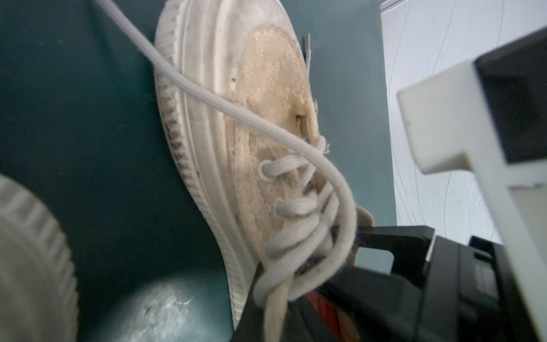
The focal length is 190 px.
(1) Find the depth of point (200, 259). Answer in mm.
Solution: 112
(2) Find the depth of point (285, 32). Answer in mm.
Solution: 109
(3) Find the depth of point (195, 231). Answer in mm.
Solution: 111
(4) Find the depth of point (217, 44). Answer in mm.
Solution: 79
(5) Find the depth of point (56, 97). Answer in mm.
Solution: 72
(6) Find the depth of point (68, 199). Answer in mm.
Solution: 74
